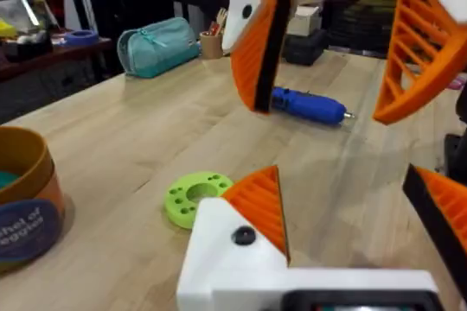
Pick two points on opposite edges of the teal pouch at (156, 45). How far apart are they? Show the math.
Physical size ≈ 11.4 cm
Edge pixels: (151, 24), (164, 71)
Size in the image = √((164 − 151)² + (71 − 24)²) = 49 px
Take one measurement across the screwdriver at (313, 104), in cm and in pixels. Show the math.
Physical size ≈ 4.6 cm
Edge pixels: (310, 119), (316, 95)
Size in the image = √((316 − 310)² + (119 − 95)²) = 25 px
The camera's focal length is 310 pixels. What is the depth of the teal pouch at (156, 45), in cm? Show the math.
Depth = focal length × physical size ÷ size in the image = 310 × 11.4 ÷ 49 = 72.1 cm
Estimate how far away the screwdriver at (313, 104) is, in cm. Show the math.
Depth = focal length × physical size ÷ size in the image = 310 × 4.6 ÷ 25 = 57.0 cm
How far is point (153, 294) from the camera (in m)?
0.303
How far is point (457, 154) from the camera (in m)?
0.469
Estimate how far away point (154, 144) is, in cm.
51.2
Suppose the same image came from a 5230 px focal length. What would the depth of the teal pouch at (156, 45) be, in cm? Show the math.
Depth = focal length × physical size ÷ size in the image = 5230 × 11.4 ÷ 49 = 1216.8 cm
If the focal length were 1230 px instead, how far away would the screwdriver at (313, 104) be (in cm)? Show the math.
Depth = focal length × physical size ÷ size in the image = 1230 × 4.6 ÷ 25 = 226.3 cm
